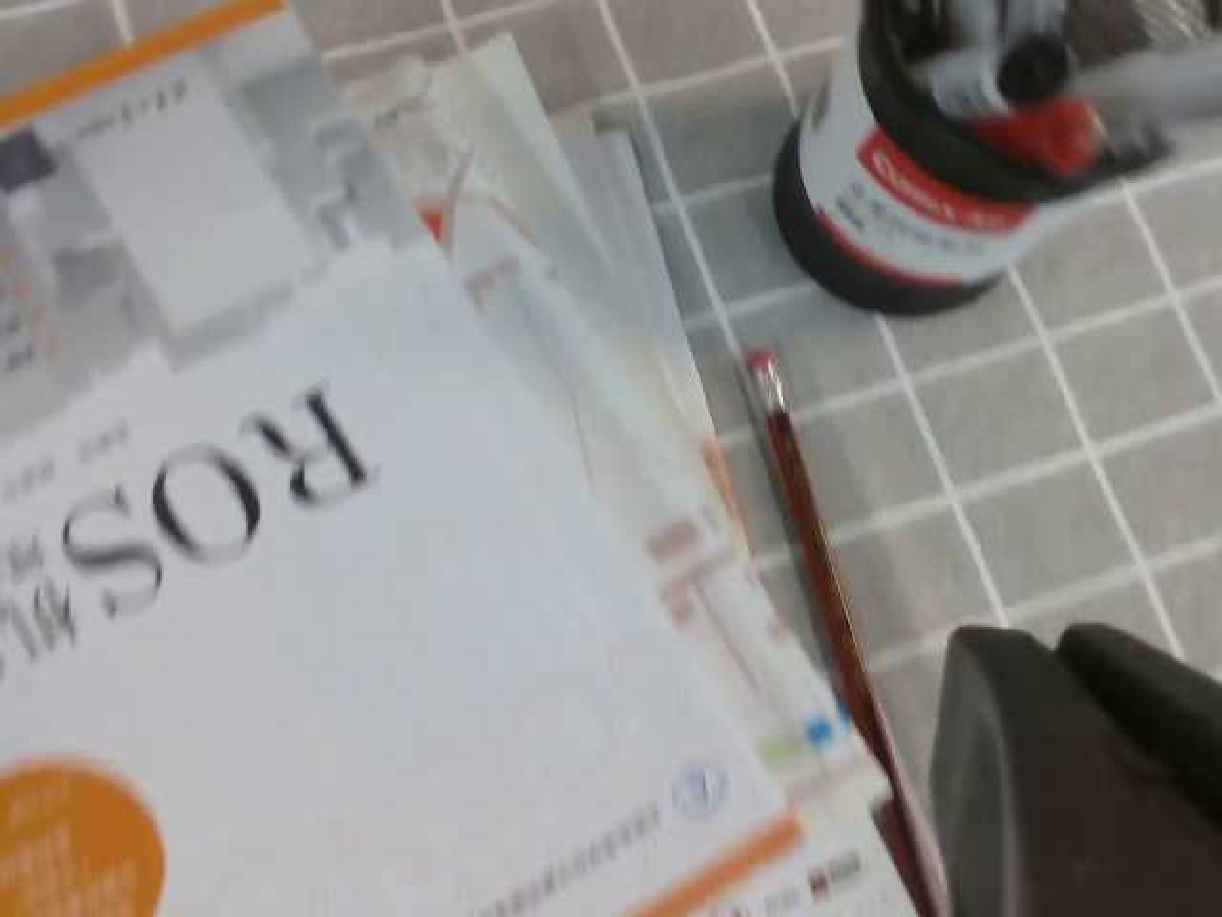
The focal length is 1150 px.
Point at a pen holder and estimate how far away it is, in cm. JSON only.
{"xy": [905, 214], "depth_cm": 30.3}
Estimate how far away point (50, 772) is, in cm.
26.2
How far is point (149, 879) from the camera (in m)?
0.259
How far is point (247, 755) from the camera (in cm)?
26.7
